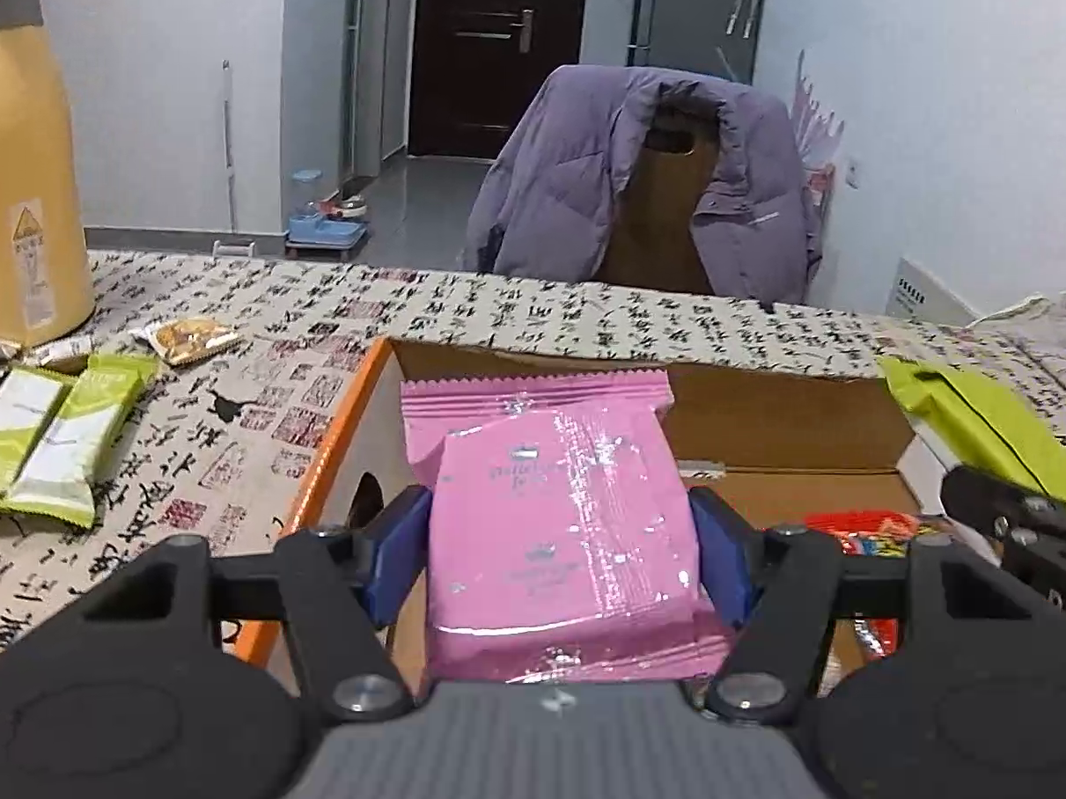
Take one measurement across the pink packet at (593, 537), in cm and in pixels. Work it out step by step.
True size ≈ 5.4 cm
Opposite edges: (430, 540), (694, 536)
Apparent size = √((694 − 430)² + (540 − 536)²) = 264 px
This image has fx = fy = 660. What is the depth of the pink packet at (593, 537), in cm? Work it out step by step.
Depth = focal length × true size / apparent size = 660 × 5.4 / 264 = 13.5 cm
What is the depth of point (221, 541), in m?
0.276
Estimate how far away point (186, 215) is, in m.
2.538
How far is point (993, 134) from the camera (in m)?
1.093
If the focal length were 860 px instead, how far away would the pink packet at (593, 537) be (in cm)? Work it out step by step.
Depth = focal length × true size / apparent size = 860 × 5.4 / 264 = 17.6 cm
